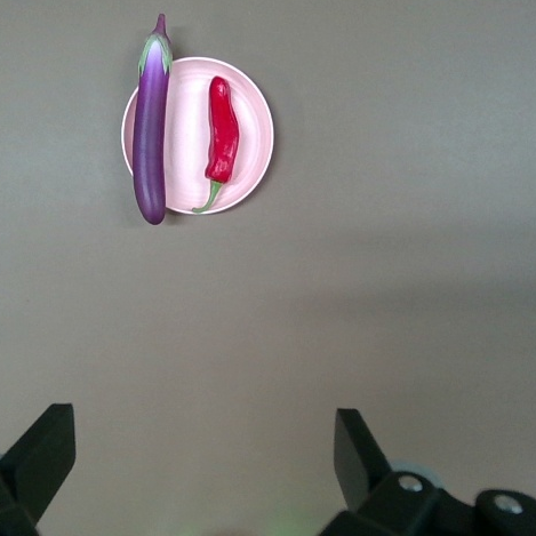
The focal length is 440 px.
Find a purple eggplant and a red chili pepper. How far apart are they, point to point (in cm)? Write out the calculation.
Purple eggplant: at (154, 66), depth ~ 52.3 cm
Red chili pepper: at (223, 121), depth ~ 55.6 cm
Offset across the image ~ 9.8 cm
Depth offset = 55.6 - 52.3 = 3.3 cm
Straight-line distance = sqrt(offset across the image**2 + depth offset**2) = sqrt(9.8**2 + 3.3**2) = 10.3 cm
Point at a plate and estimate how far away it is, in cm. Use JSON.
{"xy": [188, 101], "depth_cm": 58.5}
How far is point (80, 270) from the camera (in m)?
0.632
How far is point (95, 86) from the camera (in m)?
0.590
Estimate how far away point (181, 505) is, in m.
0.688
